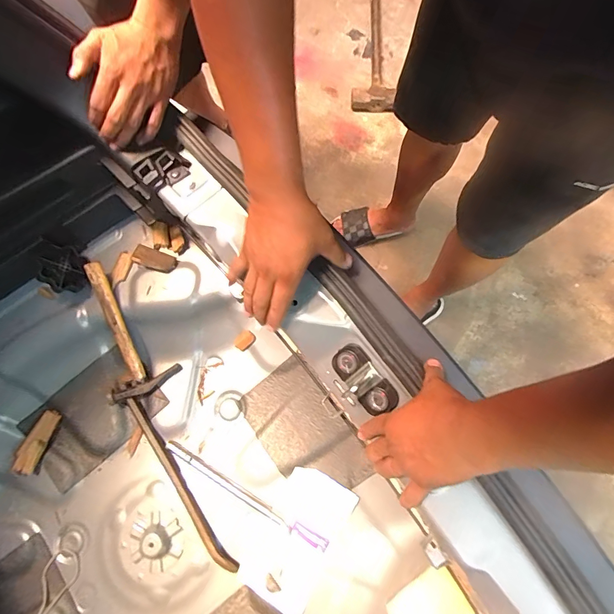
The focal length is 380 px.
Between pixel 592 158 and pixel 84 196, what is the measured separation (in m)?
0.74

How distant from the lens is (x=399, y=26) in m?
1.36

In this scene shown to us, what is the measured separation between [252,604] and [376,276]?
1.761ft

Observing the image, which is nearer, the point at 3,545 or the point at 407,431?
the point at 407,431

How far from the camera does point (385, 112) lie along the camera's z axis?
1.28 meters

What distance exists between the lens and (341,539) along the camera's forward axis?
0.60m

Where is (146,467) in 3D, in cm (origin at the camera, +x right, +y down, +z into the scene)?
(-27.4, 27.4, 65.0)

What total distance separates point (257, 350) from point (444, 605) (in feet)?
1.50

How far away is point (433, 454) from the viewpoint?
1.232 ft

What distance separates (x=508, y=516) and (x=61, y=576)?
669 mm

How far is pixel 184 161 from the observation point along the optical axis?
56.3cm

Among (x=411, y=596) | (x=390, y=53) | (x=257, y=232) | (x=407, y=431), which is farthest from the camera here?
(x=390, y=53)

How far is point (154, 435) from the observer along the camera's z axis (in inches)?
26.04

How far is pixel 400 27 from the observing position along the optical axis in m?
1.36

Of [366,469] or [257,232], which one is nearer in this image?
[257,232]

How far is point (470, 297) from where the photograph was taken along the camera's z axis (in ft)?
3.78

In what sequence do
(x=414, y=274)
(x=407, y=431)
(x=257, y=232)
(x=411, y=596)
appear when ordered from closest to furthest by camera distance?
(x=407, y=431) → (x=257, y=232) → (x=411, y=596) → (x=414, y=274)

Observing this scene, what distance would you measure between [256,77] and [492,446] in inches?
15.91

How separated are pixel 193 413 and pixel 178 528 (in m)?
0.18

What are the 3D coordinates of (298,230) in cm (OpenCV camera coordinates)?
(-1.0, -8.6, 43.4)

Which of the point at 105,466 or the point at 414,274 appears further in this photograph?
the point at 414,274

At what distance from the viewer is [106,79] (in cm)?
47.5

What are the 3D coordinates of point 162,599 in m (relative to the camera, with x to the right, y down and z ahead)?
(-0.224, 0.454, 0.592)
